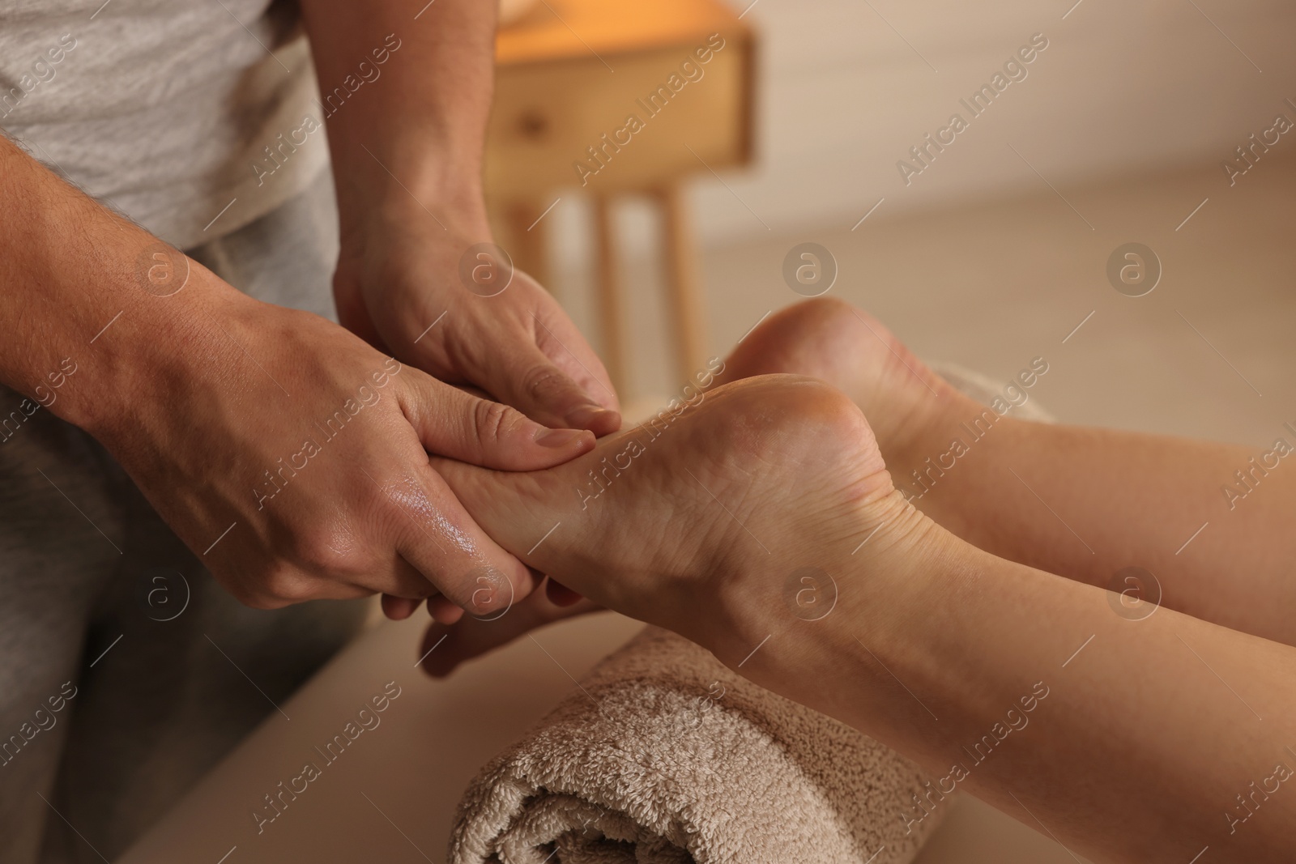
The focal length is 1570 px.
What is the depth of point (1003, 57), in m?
2.456
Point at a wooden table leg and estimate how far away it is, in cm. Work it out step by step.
Location: (609, 297)
Endpoints: (599, 196), (622, 397)
Size in the image = sqrt((622 - 599)^2 + (397 - 196)^2) = 202 px
True size: about 24.0 cm
Distance = focal length * true size / size in the image = 1570 * 24.0 / 202 = 186.5 cm
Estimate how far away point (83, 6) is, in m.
0.805
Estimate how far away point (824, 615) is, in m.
0.733
